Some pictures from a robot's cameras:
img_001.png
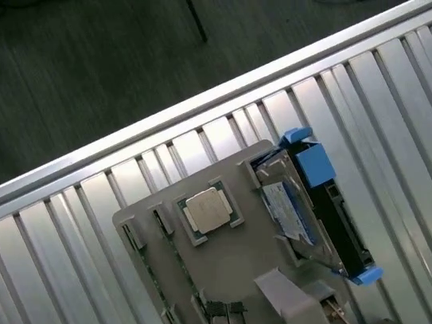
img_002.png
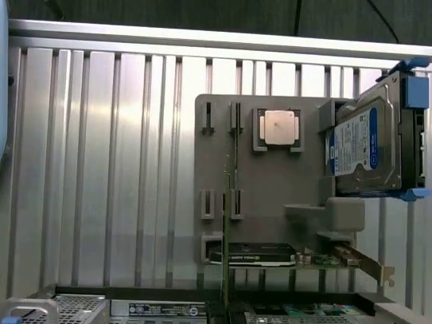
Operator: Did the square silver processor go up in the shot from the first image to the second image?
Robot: Yes.
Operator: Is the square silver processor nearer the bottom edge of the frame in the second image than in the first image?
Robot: No.
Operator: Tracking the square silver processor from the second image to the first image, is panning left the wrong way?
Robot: No.
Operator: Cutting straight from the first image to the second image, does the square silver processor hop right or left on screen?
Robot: Right.
